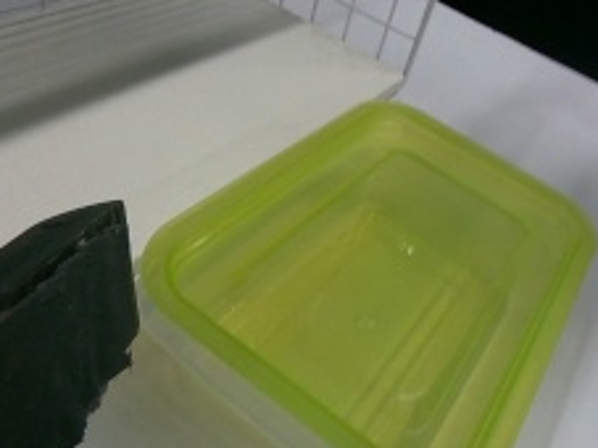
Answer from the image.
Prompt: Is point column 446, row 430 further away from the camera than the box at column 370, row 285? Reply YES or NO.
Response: NO

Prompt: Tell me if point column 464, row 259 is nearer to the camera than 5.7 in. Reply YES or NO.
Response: NO

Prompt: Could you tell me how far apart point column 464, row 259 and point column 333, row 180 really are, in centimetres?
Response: Close to 7.0 cm.

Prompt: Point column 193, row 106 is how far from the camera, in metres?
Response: 0.273 m from the camera.

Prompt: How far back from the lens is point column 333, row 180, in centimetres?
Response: It's roughly 26.2 cm from the lens.

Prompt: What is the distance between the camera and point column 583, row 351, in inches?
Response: It's roughly 9.2 in from the lens.

